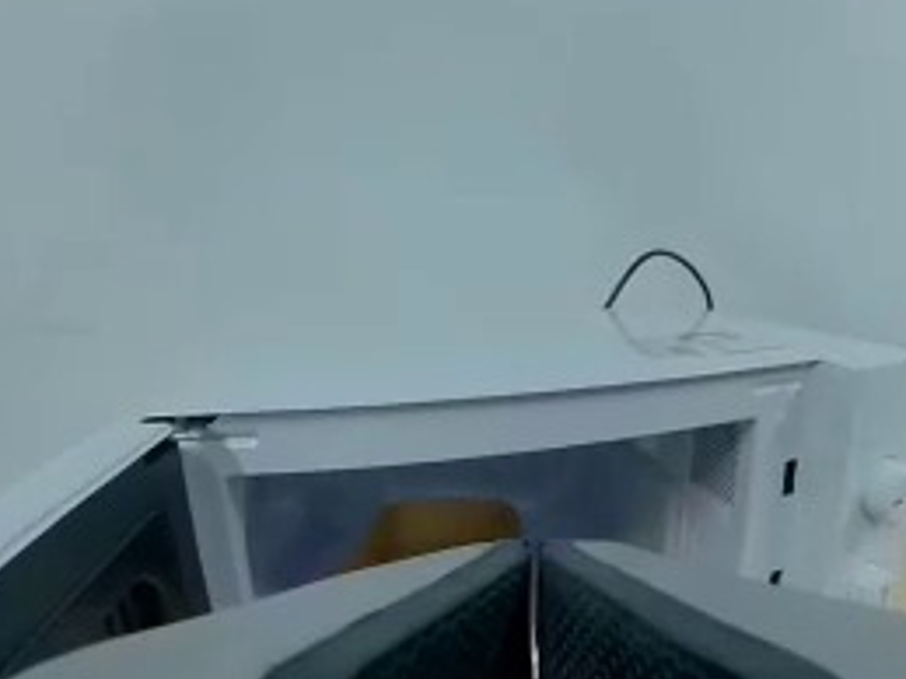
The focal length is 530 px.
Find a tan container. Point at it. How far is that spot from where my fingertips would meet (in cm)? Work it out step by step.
Where the fingertips would meet: at (554, 529), depth ≈ 11.0 cm
Tan container: at (432, 530), depth ≈ 40.0 cm
Ahead = object depth − fingertip depth = 40.0 − 11.0 = 29.0 cm
Right of the fingertips ≈ -7.7 cm
Down from the fingertips ≈ 14.3 cm
Distance = √(ahead² + right² + down²) = √(29.0² + (-7.7)² + 14.3²) = 33.2 cm
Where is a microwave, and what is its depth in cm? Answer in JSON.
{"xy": [543, 418], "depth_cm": 23.6}
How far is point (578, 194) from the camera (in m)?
0.82
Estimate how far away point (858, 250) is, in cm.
101.1
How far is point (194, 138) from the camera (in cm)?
64.5
